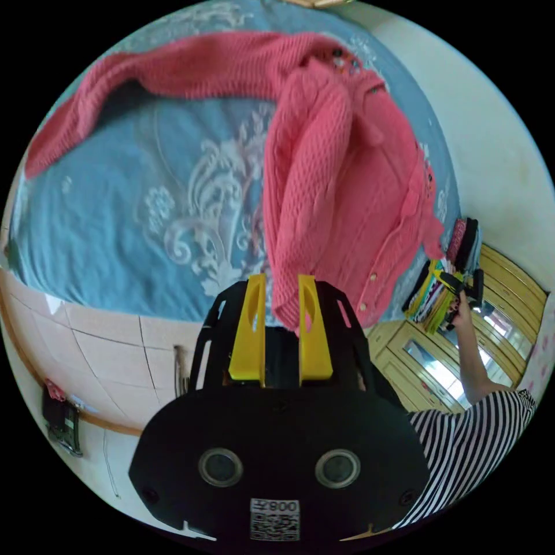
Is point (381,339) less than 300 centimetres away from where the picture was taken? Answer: yes
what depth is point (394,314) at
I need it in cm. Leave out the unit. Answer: 67.0
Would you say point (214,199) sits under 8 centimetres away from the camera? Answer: no
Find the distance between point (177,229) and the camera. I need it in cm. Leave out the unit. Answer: 18.2
